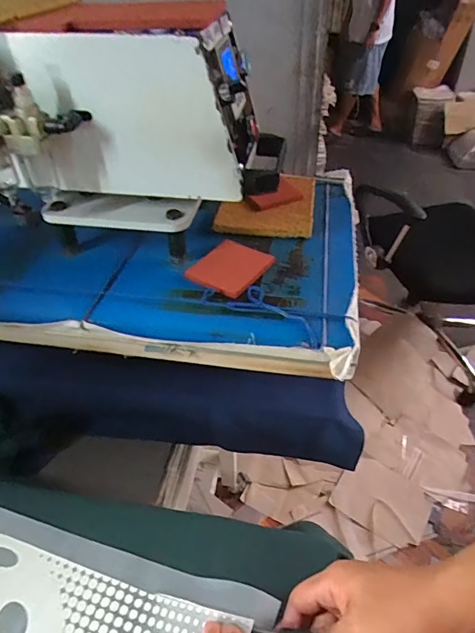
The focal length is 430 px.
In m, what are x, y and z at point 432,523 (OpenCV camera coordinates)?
(0.601, 0.638, 1.334)

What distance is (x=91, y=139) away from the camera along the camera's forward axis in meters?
0.468

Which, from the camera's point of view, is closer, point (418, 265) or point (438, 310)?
point (418, 265)

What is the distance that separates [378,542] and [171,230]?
1.195m

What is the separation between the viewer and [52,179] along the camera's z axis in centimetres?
49.8

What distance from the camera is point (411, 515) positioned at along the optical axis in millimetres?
1342

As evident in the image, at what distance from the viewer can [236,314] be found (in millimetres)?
483

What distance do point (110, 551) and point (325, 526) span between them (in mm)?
1077

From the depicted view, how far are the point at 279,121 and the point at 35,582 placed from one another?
59.89 inches

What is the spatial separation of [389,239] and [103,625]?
1.585 meters

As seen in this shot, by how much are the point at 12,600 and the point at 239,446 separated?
312mm

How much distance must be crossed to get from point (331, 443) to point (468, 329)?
156.6cm

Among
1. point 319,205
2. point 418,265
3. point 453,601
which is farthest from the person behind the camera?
point 418,265

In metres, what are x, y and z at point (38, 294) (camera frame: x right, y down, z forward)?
(-0.238, -0.026, 0.518)

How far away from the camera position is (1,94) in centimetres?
44.2

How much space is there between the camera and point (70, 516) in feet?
1.454

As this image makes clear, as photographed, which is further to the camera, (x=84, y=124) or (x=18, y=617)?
(x=84, y=124)

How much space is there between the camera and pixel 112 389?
564mm

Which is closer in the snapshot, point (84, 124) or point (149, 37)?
point (149, 37)

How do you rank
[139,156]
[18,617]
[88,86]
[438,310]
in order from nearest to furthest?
1. [18,617]
2. [88,86]
3. [139,156]
4. [438,310]

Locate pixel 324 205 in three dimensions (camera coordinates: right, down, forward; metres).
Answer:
(0.135, -0.172, 0.672)

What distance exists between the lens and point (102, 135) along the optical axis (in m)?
0.463

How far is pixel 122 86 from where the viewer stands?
1.405 ft
